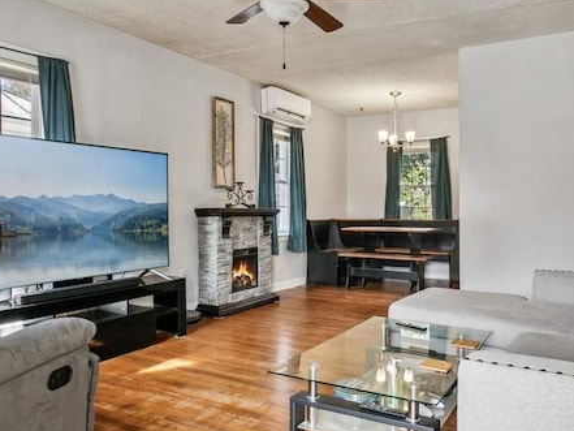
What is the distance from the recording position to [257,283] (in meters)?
5.76

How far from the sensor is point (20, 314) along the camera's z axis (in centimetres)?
316

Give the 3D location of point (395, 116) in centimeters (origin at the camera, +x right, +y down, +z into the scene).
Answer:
(179, -164, 763)

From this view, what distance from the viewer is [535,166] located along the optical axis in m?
4.53

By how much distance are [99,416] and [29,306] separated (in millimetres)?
1038

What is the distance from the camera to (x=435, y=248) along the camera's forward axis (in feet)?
24.1

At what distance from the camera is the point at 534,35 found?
441 cm

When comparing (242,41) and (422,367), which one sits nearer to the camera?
(422,367)

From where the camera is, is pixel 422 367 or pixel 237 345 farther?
pixel 237 345

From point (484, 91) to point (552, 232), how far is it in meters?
1.58

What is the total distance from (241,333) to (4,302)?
6.21ft

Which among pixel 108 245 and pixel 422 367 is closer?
pixel 422 367

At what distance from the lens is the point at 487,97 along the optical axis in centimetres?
473

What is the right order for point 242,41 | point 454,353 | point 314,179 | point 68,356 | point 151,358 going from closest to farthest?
point 68,356, point 454,353, point 151,358, point 242,41, point 314,179

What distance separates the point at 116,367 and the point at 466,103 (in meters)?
4.11

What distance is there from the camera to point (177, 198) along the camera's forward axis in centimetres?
499

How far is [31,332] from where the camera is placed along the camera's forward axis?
1.83 m

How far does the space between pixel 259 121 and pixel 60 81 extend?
111 inches

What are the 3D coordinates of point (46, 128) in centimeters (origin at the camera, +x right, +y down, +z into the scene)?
(-186, -68, 373)

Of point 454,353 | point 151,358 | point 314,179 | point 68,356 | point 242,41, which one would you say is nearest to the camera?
point 68,356

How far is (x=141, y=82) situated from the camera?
4608 millimetres

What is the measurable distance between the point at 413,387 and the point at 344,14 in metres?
3.18

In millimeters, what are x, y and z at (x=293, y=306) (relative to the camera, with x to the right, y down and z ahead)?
(83, 1077, 5546)
